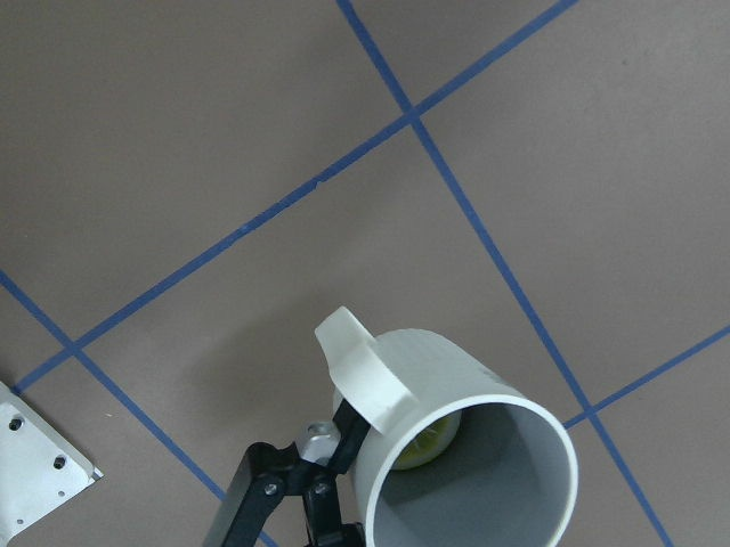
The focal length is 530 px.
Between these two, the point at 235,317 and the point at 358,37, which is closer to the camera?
the point at 358,37

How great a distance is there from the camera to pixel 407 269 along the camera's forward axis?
20.82 inches

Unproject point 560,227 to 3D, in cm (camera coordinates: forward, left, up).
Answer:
(52.9, -19.4, 4.9)

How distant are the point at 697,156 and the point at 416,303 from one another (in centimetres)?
31.0

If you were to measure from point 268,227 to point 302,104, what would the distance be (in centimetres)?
11.6

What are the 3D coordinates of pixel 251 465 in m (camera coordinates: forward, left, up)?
(0.277, 0.059, -0.099)

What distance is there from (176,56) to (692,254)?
0.538 metres

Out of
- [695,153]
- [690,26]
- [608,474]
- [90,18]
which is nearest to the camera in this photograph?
[90,18]

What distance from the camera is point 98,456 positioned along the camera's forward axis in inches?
22.25

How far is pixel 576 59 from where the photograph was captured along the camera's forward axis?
47.6 cm

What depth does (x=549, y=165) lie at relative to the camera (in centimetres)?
50.7

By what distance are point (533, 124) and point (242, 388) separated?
0.389m

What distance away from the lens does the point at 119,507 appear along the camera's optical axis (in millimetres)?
589

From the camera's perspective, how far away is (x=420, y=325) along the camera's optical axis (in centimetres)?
55.1

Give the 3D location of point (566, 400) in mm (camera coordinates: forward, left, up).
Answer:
(600, -227, -140)

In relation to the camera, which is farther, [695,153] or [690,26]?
[695,153]

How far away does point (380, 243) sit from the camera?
51.7 centimetres

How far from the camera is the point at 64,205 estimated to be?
0.476 meters

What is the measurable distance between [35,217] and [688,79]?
0.612m

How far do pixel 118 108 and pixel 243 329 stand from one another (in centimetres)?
23.1

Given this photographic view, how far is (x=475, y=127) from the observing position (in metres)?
0.488

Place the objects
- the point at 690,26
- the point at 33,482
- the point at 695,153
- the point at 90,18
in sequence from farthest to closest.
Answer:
the point at 33,482 → the point at 695,153 → the point at 690,26 → the point at 90,18

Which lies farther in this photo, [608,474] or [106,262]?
[608,474]
